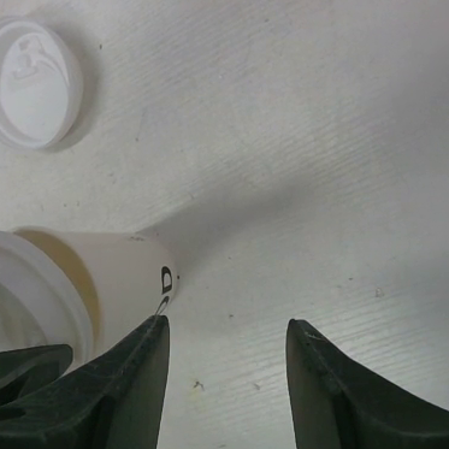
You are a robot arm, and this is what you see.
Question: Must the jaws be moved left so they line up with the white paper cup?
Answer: Yes

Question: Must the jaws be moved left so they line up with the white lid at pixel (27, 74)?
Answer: Yes

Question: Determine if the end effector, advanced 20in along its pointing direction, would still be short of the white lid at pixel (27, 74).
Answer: No

